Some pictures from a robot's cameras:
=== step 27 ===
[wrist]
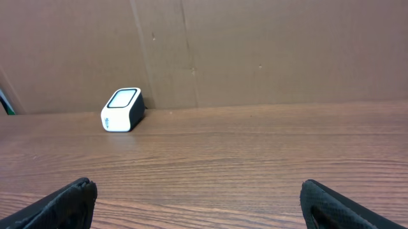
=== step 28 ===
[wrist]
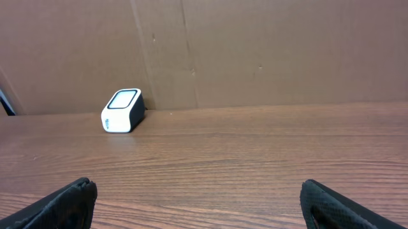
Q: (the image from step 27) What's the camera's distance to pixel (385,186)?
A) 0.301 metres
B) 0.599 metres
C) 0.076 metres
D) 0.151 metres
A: A
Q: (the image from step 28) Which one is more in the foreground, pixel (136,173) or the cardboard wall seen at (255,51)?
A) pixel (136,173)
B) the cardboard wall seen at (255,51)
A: A
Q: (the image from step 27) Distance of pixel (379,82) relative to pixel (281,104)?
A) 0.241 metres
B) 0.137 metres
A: A
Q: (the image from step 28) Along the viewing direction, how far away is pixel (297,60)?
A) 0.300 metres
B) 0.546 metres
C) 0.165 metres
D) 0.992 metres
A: B
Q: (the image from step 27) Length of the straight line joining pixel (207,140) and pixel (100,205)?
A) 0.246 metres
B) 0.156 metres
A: A
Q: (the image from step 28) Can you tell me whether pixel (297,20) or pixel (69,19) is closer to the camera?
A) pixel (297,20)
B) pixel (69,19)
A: A
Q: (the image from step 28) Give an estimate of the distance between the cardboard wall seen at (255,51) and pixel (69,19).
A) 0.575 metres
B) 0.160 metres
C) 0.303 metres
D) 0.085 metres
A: A
